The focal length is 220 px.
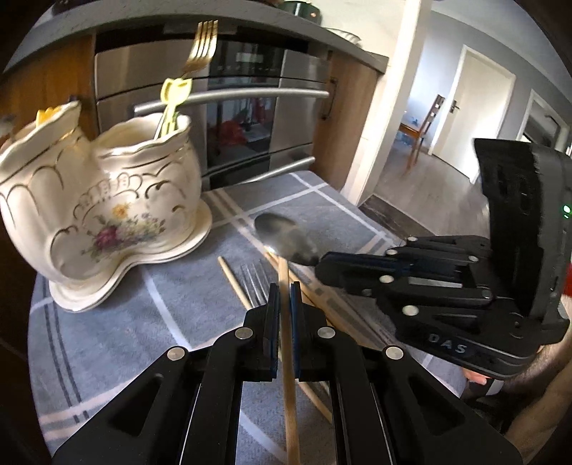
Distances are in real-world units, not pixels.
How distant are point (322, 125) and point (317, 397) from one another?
0.728 m

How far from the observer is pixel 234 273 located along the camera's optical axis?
0.629ft

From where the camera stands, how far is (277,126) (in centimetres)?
51.4

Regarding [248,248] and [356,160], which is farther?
[356,160]

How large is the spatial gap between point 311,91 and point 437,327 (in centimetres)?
55.2

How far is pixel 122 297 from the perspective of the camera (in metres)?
0.148

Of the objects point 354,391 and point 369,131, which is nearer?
point 354,391

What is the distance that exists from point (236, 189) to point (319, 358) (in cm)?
24.7

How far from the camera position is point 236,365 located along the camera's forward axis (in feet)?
0.208

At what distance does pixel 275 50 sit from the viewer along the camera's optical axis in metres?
0.347

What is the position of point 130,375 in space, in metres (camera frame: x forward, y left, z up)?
(0.106, 0.114, -0.102)

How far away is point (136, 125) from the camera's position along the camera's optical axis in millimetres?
135

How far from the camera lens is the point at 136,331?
0.133 m

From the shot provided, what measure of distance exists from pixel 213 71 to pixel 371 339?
17.71 inches

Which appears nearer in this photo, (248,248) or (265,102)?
(248,248)

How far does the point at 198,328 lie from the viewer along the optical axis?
149 millimetres

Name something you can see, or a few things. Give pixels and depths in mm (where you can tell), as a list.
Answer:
- cream two-cup ceramic holder (104, 211): 105 mm
- gold fork (201, 43)
- wooden chopstick (286, 339)
- silver fork (254, 282): 188 mm
- chair (422, 129): 1613 mm
- yellow utensil (175, 96): 133 mm

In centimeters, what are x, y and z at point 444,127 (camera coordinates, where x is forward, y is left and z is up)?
(239.8, -240.3, 166.0)
